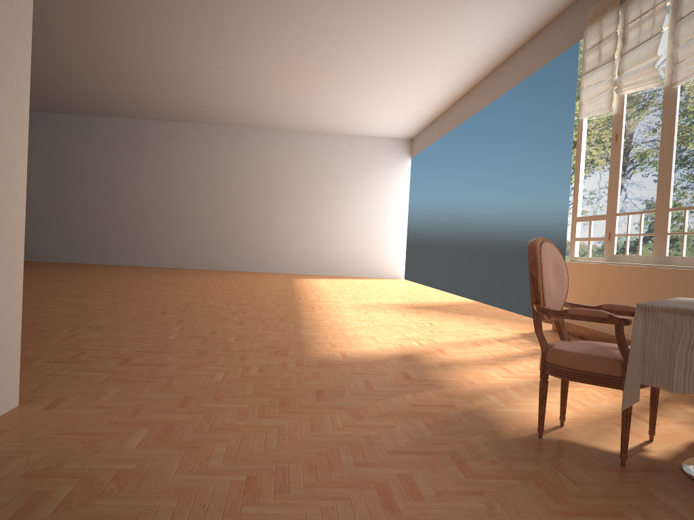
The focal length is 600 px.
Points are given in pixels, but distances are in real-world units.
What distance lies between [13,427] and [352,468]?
1443 mm

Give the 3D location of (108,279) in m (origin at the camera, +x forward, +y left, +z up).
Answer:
(10.95, 4.34, -0.23)

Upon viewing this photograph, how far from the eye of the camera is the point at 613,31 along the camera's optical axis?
243 inches

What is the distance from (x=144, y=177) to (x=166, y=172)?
617mm

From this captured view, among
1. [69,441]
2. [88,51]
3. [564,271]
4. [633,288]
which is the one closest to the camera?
[69,441]

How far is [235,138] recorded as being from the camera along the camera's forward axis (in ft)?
54.4

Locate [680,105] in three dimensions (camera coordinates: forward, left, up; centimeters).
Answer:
(511, -284, 137)

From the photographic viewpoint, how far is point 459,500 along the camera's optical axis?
2019 mm

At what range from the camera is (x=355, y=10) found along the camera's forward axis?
8037 mm

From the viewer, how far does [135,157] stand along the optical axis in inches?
644

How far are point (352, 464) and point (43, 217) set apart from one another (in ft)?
53.4

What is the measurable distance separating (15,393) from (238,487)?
1.42 meters

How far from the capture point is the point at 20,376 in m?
3.39

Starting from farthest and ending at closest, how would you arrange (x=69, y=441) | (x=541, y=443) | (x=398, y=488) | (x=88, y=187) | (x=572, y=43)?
(x=88, y=187), (x=572, y=43), (x=541, y=443), (x=69, y=441), (x=398, y=488)

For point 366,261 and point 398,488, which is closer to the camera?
point 398,488

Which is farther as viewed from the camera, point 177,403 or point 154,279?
point 154,279

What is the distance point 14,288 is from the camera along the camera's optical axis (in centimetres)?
274

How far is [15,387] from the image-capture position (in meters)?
2.79

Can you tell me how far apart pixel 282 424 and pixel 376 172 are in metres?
14.7

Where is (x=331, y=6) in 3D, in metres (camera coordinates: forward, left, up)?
(7.94, 0.20, 3.45)

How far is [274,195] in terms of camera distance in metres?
16.8

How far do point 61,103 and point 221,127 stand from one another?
13.1 feet

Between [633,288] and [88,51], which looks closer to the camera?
[633,288]
